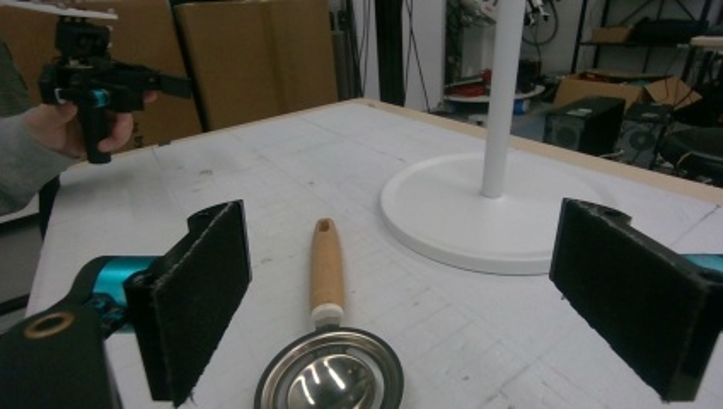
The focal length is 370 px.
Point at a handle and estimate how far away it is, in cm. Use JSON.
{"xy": [328, 268], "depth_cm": 24.8}
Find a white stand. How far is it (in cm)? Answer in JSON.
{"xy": [485, 230], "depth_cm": 28.8}
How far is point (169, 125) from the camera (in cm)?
177.6
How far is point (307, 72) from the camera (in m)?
1.98
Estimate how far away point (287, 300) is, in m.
0.25
